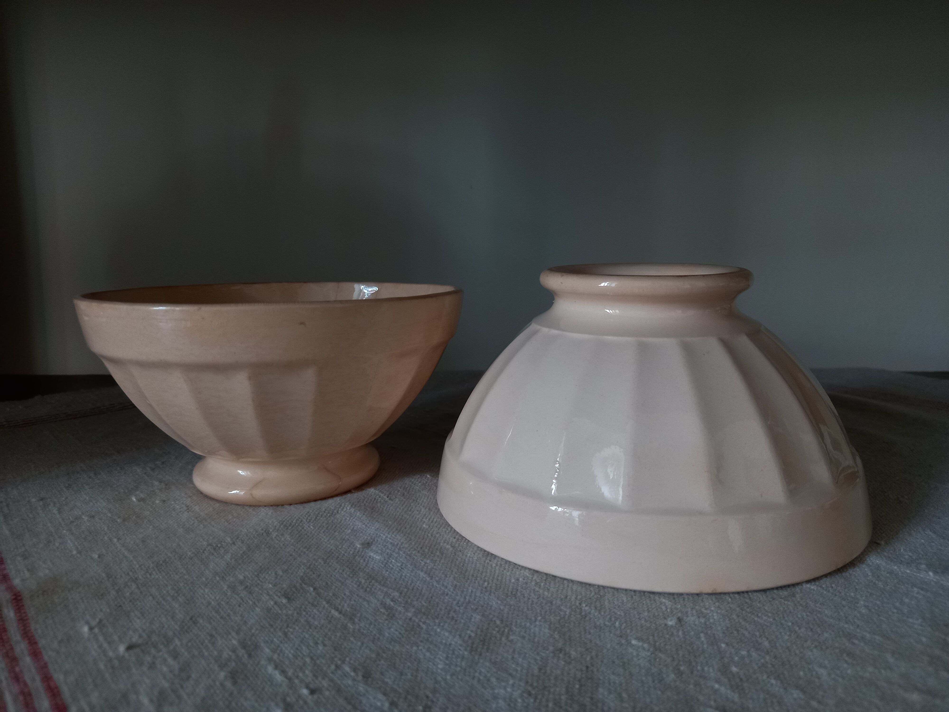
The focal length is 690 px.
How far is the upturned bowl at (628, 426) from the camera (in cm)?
23.5
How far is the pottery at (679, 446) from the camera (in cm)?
23.5
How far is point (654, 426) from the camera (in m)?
0.20
